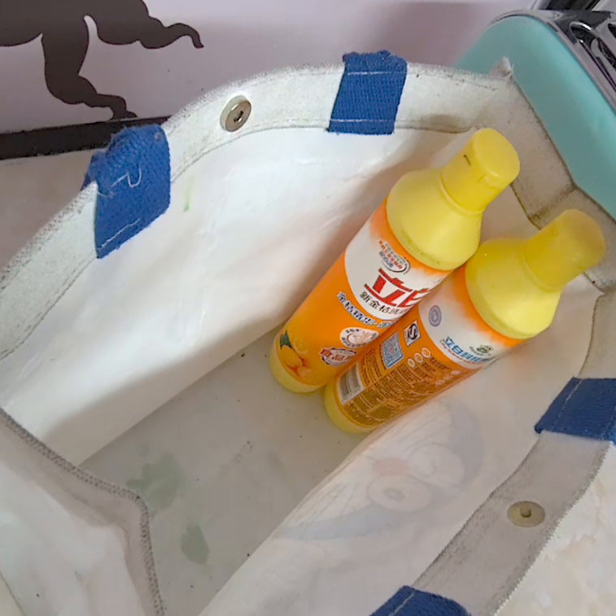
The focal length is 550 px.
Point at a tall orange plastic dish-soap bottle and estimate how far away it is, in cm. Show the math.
Pixel: (418, 236)
Opposite edges: (357, 232), (430, 290)
Apparent size = √((430 − 357)² + (290 − 232)²) = 93 px
True size ≈ 5.1 cm
Distance from the camera = focal length × true size ÷ apparent size = 550 × 5.1 ÷ 93 = 30.2 cm
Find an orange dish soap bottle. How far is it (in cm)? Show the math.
Pixel: (489, 307)
Opposite edges: (440, 284), (488, 362)
Apparent size = √((488 − 440)² + (362 − 284)²) = 92 px
True size ≈ 4.9 cm
Distance from the camera = focal length × true size ÷ apparent size = 550 × 4.9 ÷ 92 = 29.3 cm
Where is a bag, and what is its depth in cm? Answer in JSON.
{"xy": [136, 419], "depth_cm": 37.6}
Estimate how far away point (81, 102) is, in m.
0.47
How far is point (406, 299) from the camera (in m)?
0.31
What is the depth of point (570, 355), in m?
0.30
